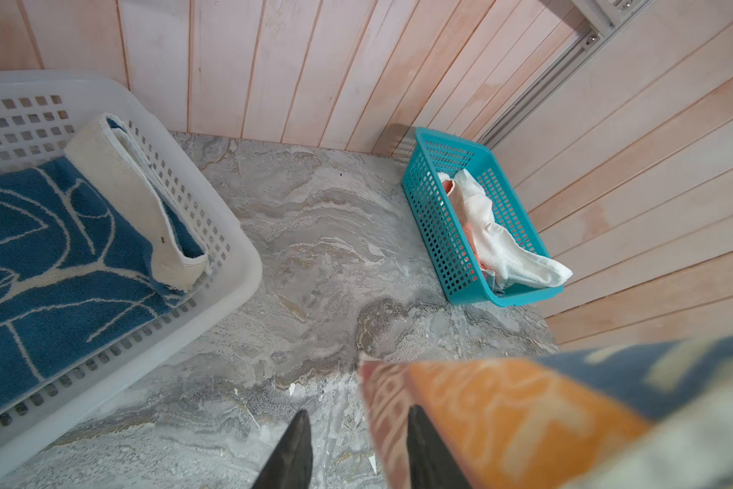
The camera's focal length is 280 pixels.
Gust hitting the blue towel at (62, 289) on its centre-facing side: would it move left or right in the photo?
Answer: left
Suppose the blue towel at (62, 289) gets nudged to the right in the picture; would it end up more centred?
Answer: yes
Pushed sideways the long way to the frame's border, which border does the white plastic basket at (25, 111) hit, right or left?
Answer: right
Which way should the white plastic basket at (25, 111) slide to reach the farther side edge of the photo, left or right?
Answer: right
